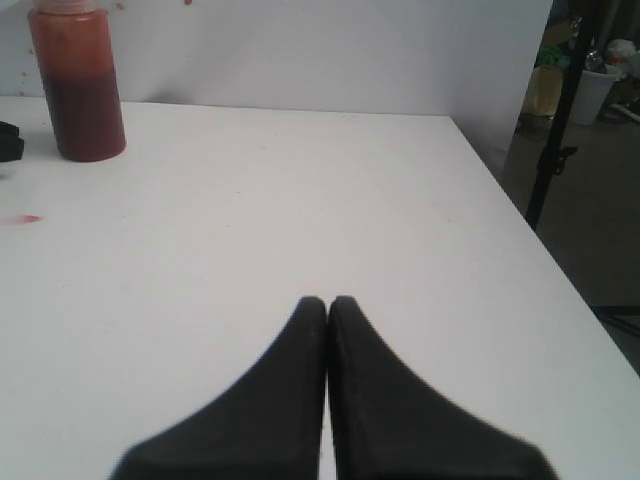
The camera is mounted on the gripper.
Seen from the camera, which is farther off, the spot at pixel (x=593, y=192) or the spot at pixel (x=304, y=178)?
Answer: the spot at pixel (x=593, y=192)
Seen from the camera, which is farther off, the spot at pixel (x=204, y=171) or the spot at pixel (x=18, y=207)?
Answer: the spot at pixel (x=204, y=171)
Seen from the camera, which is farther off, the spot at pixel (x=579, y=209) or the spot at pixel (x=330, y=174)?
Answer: the spot at pixel (x=579, y=209)
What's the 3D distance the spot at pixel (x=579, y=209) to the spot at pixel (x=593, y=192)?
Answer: approximately 21.9 centimetres
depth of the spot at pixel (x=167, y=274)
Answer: approximately 40.5 centimetres
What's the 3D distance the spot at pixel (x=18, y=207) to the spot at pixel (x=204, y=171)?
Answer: approximately 18.2 centimetres
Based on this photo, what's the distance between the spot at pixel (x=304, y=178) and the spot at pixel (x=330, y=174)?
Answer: approximately 3.3 centimetres
